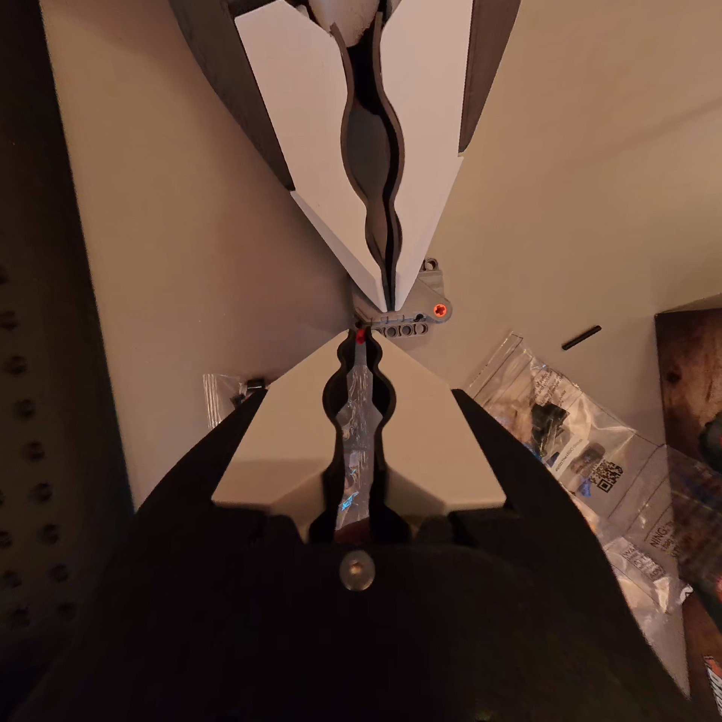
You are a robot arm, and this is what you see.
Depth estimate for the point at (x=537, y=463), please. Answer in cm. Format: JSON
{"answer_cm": 7.2}
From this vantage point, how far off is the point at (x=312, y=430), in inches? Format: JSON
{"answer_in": 3.2}
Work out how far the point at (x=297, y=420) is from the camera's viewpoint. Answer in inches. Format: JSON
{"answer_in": 3.3}
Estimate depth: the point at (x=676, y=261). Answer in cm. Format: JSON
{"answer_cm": 17.8}
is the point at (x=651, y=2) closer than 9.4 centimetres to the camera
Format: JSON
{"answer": false}
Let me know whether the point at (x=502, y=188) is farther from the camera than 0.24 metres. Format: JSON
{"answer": false}
